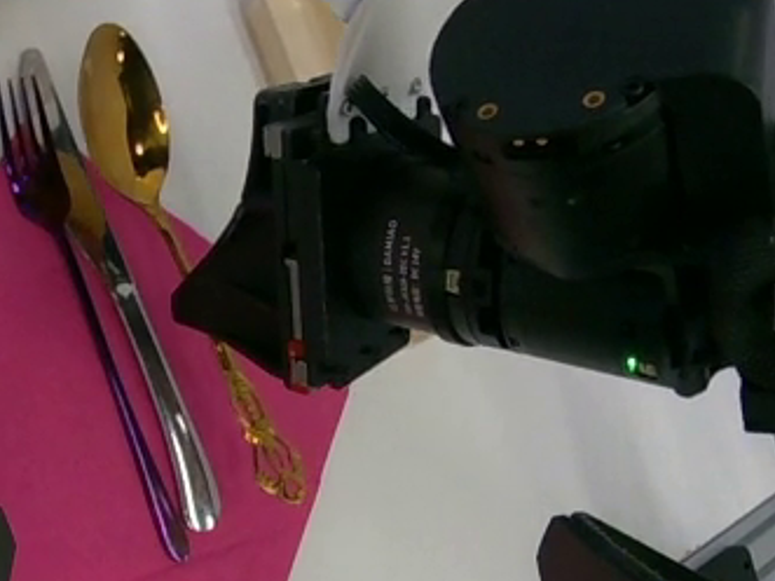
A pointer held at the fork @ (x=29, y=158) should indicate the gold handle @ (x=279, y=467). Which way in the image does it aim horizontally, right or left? right
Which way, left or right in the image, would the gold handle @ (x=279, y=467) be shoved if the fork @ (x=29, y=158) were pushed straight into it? right
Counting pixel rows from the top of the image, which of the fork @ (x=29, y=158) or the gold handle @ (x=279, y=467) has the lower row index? the fork
